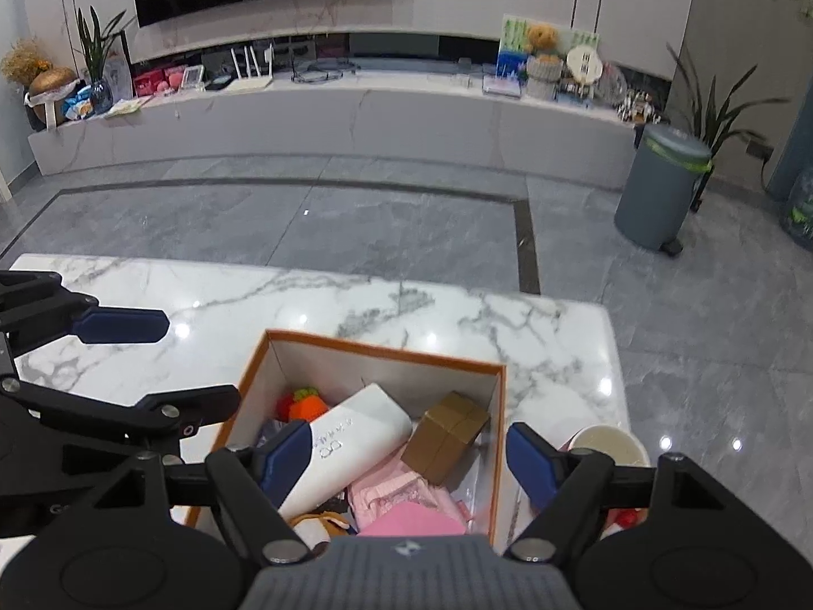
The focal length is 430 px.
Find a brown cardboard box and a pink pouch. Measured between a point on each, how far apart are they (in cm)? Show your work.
Brown cardboard box: at (453, 422), depth: about 34.2 cm
Pink pouch: at (390, 484), depth: about 34.8 cm
Gap across the image: about 7.7 cm
Depth gap = 34.8 - 34.2 = 0.6 cm
Straight-line distance = sqrt(gap across the image^2 + depth gap^2) = sqrt(7.7^2 + 0.6^2) = 7.7 cm
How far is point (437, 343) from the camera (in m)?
0.499
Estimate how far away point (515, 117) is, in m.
1.369
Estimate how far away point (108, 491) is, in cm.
6.7
